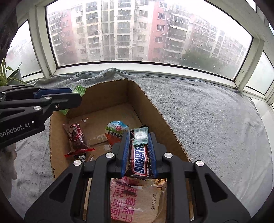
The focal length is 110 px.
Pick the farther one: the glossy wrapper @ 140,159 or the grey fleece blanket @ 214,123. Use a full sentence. Between the glossy wrapper @ 140,159 and the grey fleece blanket @ 214,123, the greater distance from the camera belongs to the grey fleece blanket.
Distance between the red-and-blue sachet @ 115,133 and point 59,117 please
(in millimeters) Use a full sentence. The Euclidean distance from the red-and-blue sachet @ 115,133 to point 59,117 measures 115 millimetres.
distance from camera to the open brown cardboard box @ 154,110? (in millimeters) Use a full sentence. Relative to the camera, the open brown cardboard box @ 154,110 sits at a depth of 164 millimetres.
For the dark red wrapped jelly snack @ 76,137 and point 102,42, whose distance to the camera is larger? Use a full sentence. Comparing the dark red wrapped jelly snack @ 76,137 with point 102,42, the object at greater depth is point 102,42.
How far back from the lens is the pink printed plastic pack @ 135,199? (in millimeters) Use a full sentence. From the lens, the pink printed plastic pack @ 135,199 is about 91 millimetres away.
